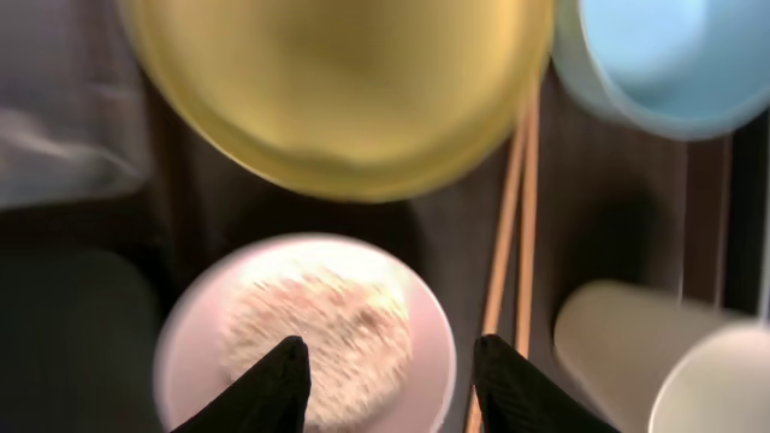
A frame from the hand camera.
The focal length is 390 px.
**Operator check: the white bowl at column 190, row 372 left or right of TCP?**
To line up with the white bowl at column 190, row 372, the gripper must shift left.

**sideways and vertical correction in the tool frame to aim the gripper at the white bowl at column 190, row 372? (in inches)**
To line the gripper up with the white bowl at column 190, row 372 in its own frame, it should move 3.4 inches left and 2.5 inches down.

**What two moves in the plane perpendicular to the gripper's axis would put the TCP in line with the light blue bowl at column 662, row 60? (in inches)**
The in-plane displacement from the gripper axis to the light blue bowl at column 662, row 60 amounts to 5.9 inches right and 2.2 inches up.

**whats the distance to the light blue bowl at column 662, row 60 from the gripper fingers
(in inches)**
From the fingertips, the distance to the light blue bowl at column 662, row 60 comes to 8.8 inches.

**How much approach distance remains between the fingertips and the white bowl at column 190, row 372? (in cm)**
Along the gripper's pointing direction, the white bowl at column 190, row 372 lies ahead of the fingertips by 5.2 centimeters.

